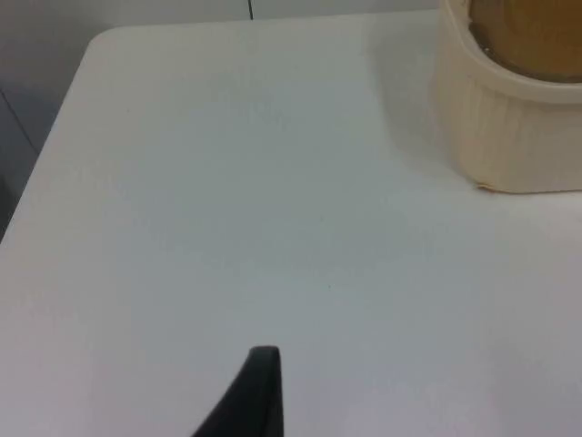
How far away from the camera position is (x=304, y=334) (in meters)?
0.42

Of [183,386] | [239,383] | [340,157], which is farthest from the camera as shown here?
[340,157]

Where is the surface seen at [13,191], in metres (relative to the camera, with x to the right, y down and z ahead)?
(-0.506, -0.066, 1.013)

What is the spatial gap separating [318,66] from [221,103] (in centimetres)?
12.7

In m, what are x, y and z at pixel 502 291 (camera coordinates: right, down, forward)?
(0.163, 0.049, 0.440)

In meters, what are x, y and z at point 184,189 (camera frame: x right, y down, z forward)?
(-0.106, -0.037, 0.537)

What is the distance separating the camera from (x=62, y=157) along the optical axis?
0.58 metres

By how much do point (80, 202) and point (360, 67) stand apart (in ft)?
1.14

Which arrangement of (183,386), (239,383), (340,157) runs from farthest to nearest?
1. (340,157)
2. (183,386)
3. (239,383)

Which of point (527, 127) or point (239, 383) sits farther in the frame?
point (527, 127)

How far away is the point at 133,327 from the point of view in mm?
437

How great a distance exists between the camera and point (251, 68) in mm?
668

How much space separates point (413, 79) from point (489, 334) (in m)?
0.33

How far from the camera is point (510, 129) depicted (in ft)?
1.50

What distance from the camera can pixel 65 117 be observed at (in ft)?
2.04

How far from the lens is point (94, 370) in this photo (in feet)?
1.36

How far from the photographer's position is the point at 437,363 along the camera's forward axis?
1.320ft

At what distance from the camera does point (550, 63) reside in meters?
0.42

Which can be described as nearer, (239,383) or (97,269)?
(239,383)

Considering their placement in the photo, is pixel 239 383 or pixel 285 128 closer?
pixel 239 383

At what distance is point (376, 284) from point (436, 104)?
0.25 m

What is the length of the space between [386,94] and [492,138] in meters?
0.18

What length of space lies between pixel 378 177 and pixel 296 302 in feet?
0.53
